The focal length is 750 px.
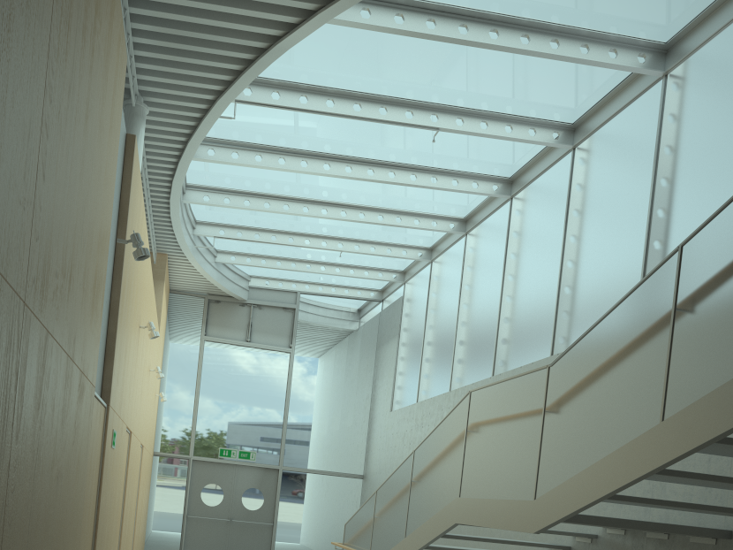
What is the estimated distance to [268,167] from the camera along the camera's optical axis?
10.7m

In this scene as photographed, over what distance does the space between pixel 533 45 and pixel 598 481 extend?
464cm

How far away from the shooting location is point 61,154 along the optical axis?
3.17m

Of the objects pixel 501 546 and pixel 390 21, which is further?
pixel 501 546

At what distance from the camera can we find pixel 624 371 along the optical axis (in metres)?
4.69

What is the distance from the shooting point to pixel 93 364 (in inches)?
178

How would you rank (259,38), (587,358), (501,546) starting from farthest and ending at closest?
(501,546)
(259,38)
(587,358)

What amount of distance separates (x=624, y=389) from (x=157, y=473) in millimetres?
13007

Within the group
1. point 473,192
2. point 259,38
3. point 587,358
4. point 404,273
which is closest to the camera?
point 587,358

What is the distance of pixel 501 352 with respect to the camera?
10623mm

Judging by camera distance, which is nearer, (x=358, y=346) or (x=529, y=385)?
(x=529, y=385)

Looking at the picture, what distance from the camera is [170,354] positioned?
16.4 m

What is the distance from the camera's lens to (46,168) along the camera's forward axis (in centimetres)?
288

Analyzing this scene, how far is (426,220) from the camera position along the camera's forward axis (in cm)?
1295

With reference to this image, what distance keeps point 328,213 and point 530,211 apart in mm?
3317

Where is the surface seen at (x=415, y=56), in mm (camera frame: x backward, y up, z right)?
(-8487, 2043, 473)

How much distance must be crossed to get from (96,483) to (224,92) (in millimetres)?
4209

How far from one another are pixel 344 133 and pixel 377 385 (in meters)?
7.78

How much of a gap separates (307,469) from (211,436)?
2.25 meters

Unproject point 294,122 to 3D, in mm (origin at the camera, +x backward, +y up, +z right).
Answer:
(-9956, 1721, -870)

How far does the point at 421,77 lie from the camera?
8.87 meters

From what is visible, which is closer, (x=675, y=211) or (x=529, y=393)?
(x=529, y=393)

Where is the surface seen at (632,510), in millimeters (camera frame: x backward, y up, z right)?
(-6738, -2106, 2484)
